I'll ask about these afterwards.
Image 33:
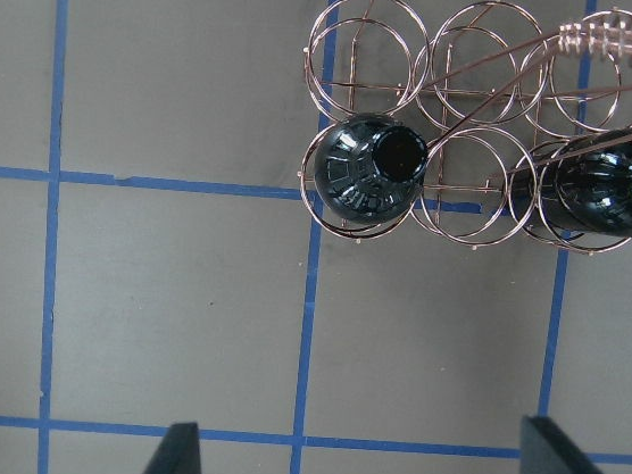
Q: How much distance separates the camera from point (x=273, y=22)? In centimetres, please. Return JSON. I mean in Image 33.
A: {"result_cm": 47.4}
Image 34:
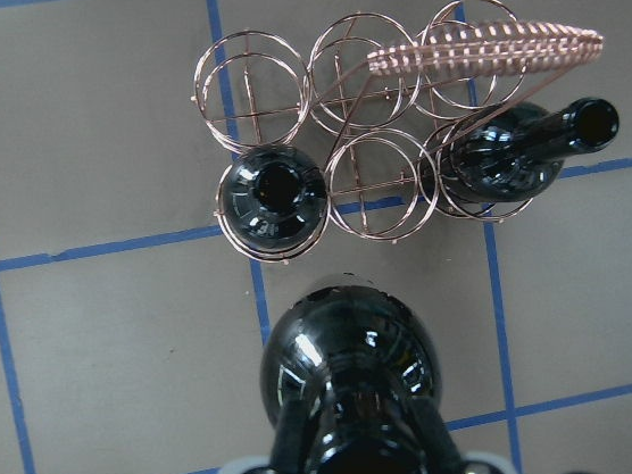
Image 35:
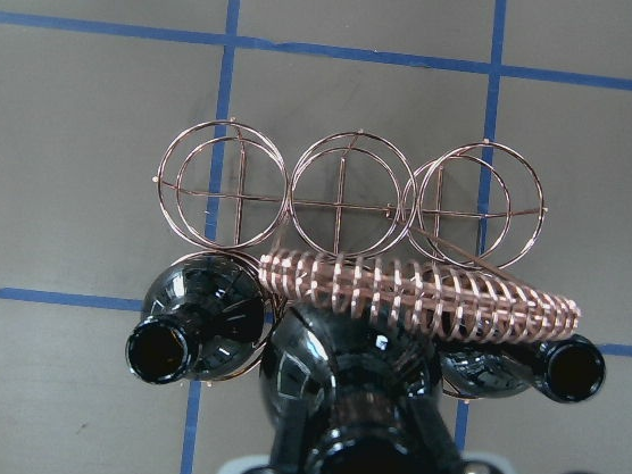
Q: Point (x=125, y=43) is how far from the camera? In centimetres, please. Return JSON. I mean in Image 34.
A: {"result_cm": 48.9}
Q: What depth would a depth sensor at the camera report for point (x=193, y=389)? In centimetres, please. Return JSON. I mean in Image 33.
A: {"result_cm": 50.7}
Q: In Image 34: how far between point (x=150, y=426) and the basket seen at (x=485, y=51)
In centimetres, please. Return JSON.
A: {"result_cm": 46.9}
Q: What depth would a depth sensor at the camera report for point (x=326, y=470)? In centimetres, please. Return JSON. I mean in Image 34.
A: {"result_cm": 11.8}
